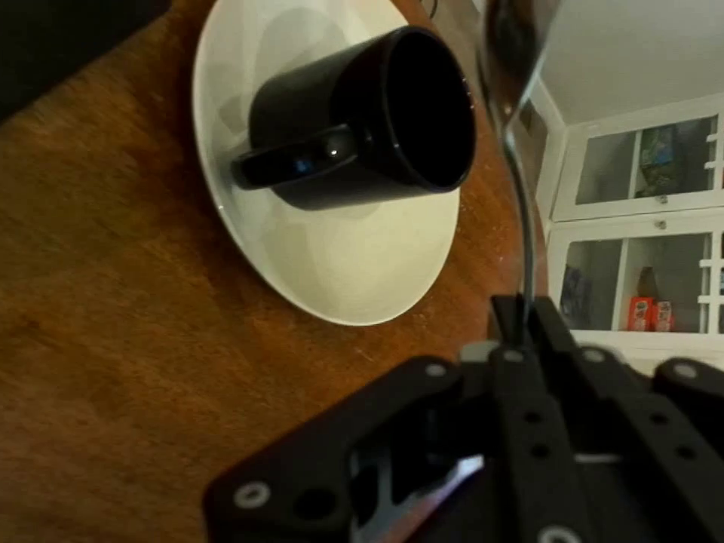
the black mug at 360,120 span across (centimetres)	8
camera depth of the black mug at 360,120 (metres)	0.25
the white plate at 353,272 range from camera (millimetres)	354
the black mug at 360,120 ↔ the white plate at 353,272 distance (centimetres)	12
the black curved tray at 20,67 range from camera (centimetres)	20
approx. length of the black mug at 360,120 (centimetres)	12
